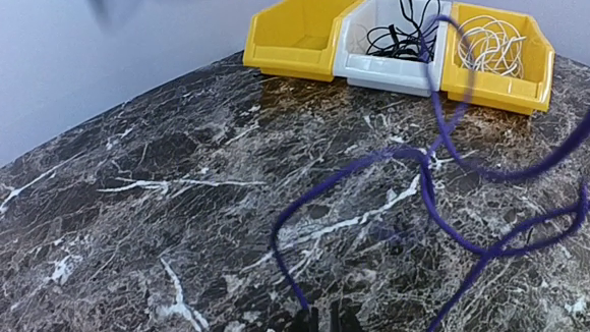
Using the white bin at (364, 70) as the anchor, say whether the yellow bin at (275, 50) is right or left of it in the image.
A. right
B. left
B
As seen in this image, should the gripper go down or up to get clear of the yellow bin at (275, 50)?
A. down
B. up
A
